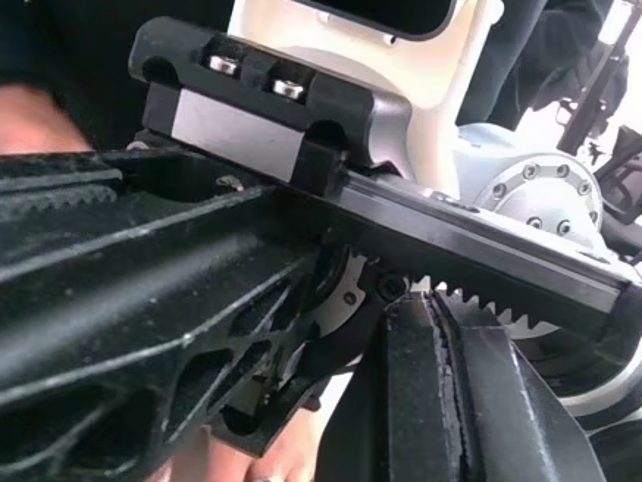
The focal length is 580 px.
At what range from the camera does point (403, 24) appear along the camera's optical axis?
80mm

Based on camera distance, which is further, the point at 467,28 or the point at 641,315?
the point at 467,28

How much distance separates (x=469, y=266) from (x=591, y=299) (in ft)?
0.057

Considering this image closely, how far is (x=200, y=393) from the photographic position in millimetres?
64

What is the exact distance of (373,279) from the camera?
0.313ft

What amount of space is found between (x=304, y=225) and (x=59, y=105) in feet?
1.296

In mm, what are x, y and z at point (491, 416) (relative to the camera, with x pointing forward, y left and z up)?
(60, -18, -19)

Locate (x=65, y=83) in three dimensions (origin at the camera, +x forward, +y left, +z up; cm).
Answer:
(43.6, 18.2, 11.3)

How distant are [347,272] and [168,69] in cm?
4.3

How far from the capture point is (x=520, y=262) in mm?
78

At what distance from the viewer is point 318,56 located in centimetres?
9.5

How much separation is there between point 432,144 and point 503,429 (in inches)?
2.76

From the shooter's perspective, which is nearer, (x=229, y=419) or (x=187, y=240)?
(x=187, y=240)

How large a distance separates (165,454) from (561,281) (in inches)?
2.14

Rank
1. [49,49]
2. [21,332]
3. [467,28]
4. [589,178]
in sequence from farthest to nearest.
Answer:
[49,49], [589,178], [467,28], [21,332]

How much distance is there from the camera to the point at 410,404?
0.201 feet

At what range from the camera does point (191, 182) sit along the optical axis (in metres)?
0.092

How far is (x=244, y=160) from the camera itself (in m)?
0.088

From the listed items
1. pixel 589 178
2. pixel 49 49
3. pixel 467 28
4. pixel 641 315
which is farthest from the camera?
pixel 49 49

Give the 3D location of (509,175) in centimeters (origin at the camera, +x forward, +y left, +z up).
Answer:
(15.4, -5.1, 1.8)

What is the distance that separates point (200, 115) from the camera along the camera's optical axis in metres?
0.091

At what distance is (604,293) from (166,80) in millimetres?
73

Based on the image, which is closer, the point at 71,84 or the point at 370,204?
the point at 370,204
